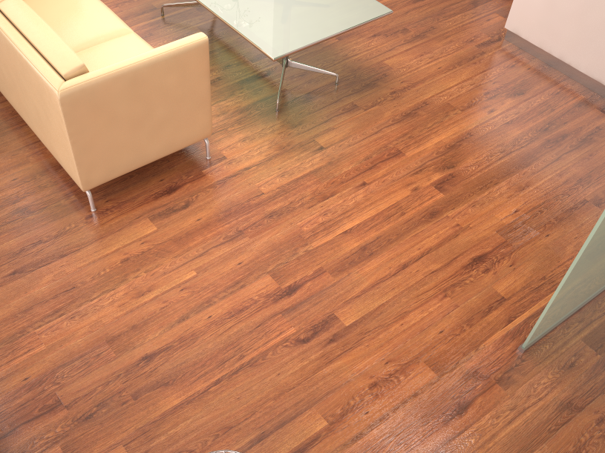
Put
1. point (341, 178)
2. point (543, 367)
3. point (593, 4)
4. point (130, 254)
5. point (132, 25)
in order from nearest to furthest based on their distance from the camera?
point (543, 367), point (130, 254), point (341, 178), point (593, 4), point (132, 25)

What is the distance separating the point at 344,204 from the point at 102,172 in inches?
53.9

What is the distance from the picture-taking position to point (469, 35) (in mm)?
5220

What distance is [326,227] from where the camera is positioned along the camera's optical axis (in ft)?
12.2

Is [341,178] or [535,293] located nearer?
[535,293]

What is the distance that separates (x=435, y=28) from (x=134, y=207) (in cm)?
287

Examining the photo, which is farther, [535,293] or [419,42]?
[419,42]

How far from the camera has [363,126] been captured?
14.3 feet

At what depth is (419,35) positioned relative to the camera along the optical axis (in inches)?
204

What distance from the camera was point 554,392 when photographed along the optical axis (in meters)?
3.07

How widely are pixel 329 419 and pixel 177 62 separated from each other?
1959mm

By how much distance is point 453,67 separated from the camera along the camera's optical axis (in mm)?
4906

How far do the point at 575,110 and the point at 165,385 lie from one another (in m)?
3.36

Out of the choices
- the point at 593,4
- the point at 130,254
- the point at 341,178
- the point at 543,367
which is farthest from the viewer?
the point at 593,4

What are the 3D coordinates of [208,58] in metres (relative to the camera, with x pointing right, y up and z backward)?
(-0.50, 0.89, -3.58)

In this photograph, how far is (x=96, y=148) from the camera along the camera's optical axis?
3.43m

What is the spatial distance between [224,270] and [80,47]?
5.74 ft

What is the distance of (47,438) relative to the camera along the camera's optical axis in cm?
272

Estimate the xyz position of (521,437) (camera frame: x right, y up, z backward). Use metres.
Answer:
(0.98, -0.94, -2.90)

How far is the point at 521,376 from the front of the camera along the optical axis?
10.2 feet

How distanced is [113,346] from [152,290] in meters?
0.38

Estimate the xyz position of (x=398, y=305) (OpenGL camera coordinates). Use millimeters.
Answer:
(491, -405, -3370)

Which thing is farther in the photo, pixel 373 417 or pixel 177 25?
pixel 177 25
